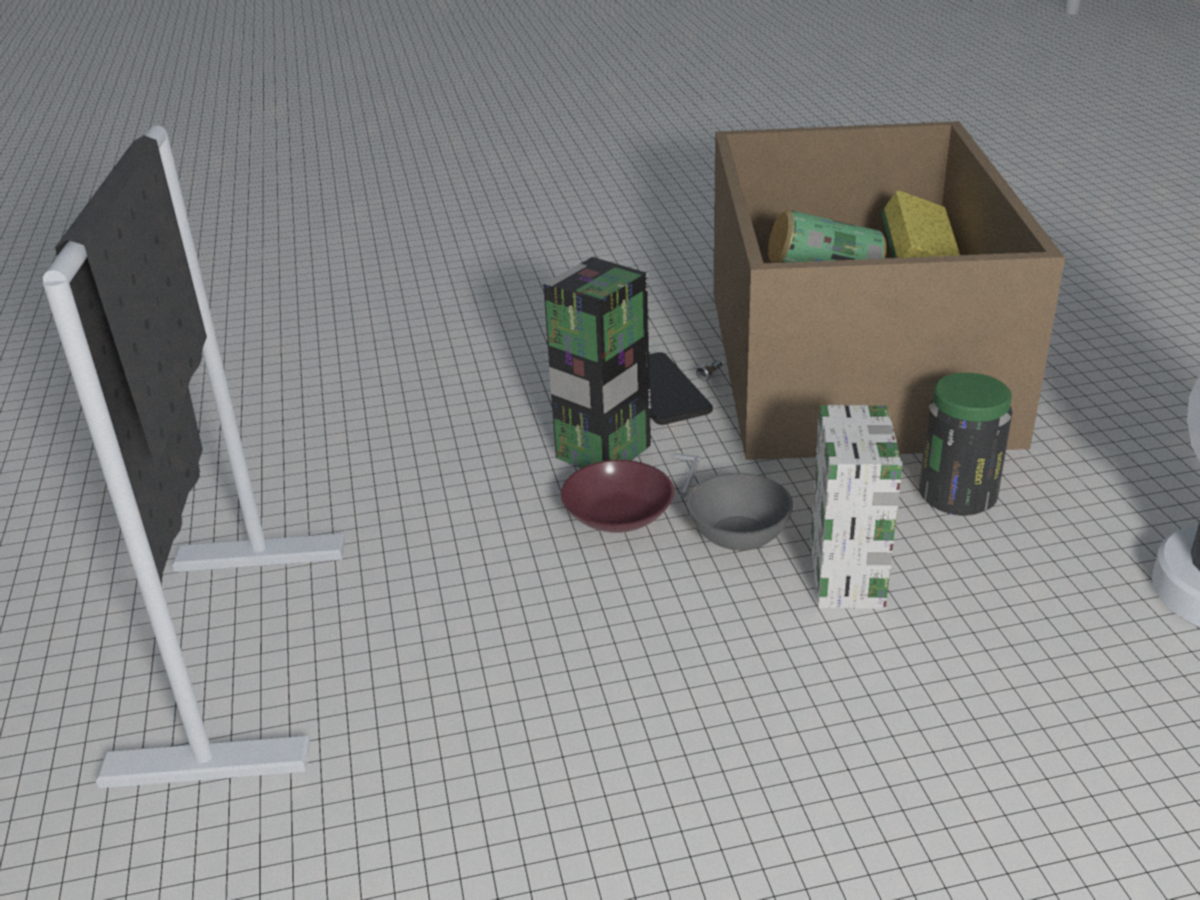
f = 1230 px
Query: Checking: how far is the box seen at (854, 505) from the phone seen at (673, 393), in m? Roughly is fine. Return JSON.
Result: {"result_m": 0.4}
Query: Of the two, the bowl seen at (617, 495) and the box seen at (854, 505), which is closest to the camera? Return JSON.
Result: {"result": "box"}
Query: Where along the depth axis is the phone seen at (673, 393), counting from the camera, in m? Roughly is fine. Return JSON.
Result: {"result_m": 1.4}
